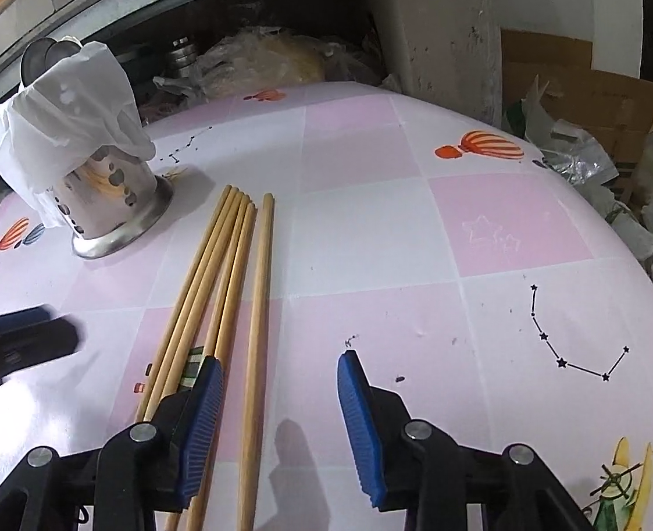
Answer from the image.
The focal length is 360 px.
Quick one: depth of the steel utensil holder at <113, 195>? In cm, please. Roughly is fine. 26 cm.
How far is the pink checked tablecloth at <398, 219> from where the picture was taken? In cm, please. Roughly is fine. 23 cm.
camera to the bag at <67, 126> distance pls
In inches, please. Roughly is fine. 8 in.
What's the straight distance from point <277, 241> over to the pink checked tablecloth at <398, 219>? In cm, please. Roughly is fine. 8 cm.
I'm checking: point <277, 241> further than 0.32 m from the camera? No.
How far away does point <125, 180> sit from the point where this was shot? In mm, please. 261 mm.
